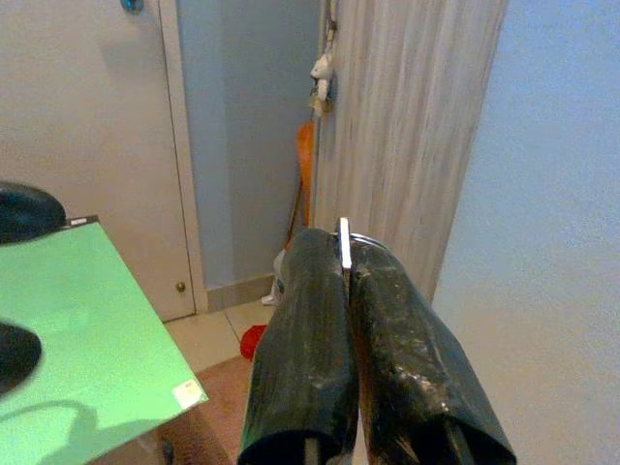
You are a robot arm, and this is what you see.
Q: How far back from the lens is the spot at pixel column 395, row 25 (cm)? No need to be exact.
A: 60 cm
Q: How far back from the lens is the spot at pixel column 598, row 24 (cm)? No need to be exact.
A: 24 cm
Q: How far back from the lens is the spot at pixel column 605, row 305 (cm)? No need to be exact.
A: 26 cm
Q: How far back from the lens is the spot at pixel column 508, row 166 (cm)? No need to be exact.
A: 31 cm
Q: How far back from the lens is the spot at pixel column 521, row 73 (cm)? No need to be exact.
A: 29 cm
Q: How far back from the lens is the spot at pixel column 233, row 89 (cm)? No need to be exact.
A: 101 cm
